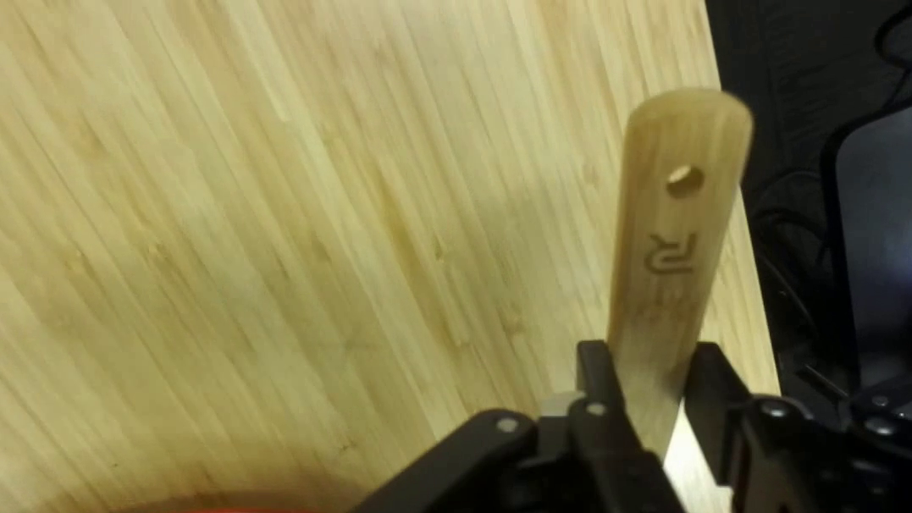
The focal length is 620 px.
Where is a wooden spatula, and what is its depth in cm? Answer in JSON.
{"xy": [690, 125], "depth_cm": 11.9}
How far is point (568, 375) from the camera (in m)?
0.261
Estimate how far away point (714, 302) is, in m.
0.264
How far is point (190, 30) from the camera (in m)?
0.191
